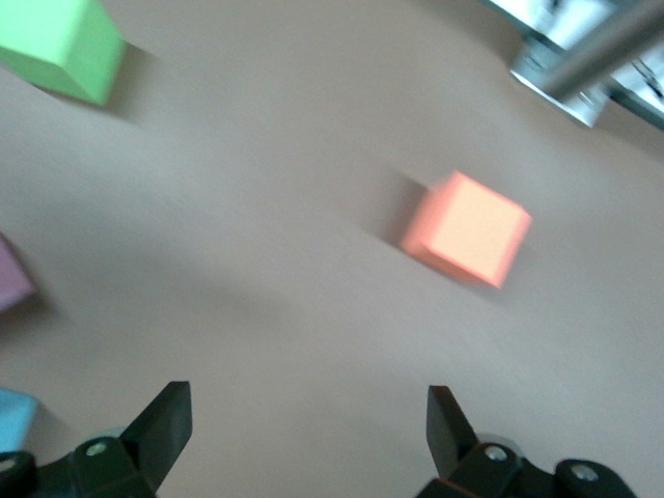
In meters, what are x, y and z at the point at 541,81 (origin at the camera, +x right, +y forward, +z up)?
(0.179, 0.348, 0.150)

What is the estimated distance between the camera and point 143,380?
31.9cm

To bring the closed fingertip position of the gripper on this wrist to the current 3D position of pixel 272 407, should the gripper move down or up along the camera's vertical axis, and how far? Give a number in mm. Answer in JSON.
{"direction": "down", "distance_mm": 63}

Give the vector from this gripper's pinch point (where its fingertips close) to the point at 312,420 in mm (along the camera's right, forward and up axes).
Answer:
(-8, 165, -75)

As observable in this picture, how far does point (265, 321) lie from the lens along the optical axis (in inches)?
13.00

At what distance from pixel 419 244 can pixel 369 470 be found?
0.629 feet

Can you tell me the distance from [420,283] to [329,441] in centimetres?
15.1

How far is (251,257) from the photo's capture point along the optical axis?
13.06 inches

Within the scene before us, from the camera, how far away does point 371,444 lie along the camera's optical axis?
33.2cm

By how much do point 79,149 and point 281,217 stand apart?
17.3 centimetres

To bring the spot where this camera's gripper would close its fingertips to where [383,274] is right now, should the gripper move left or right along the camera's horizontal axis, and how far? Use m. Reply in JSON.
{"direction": "right", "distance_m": 0.051}

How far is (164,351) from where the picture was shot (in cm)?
32.2

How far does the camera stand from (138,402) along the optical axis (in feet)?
1.043

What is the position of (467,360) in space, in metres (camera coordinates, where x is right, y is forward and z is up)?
(0.113, 0.343, -0.092)

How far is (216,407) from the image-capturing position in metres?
0.323

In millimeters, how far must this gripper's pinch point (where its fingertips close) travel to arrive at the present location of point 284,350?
170

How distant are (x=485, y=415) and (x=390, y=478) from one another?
9.6cm

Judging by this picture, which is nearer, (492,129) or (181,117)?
(181,117)

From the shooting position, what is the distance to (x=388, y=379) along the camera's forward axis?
0.337 metres

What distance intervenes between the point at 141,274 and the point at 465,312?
0.890 feet

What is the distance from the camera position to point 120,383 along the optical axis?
1.042 feet

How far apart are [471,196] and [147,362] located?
0.280 m

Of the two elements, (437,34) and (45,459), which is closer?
(45,459)

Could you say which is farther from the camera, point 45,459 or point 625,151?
point 625,151

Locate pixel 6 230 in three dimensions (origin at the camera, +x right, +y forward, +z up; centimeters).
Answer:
(-26.1, 31.6, 1.8)
